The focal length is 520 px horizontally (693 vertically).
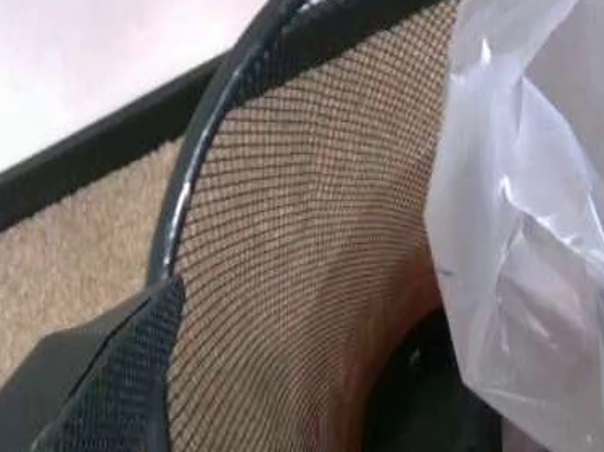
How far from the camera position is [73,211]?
0.56 metres

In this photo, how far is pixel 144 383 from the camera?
0.346 feet

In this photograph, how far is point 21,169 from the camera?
528mm

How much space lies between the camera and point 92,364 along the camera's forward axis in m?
0.09

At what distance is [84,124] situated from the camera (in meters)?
0.51

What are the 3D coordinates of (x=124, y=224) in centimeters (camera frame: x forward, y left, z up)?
(53.1, 17.2, 0.0)

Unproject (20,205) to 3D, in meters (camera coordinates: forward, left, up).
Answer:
(0.554, 0.282, 0.014)

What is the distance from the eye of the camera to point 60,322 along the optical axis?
511 mm

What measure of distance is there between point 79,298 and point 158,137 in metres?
0.14

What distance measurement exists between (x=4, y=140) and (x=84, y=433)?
48.9 centimetres

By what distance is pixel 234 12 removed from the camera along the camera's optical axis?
1.564ft

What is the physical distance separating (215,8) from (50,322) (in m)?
0.27

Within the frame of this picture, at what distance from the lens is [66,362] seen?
9.1 cm

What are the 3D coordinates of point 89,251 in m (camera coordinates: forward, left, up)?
(0.531, 0.207, -0.020)

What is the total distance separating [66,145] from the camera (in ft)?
1.71

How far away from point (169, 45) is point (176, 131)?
7.2 centimetres
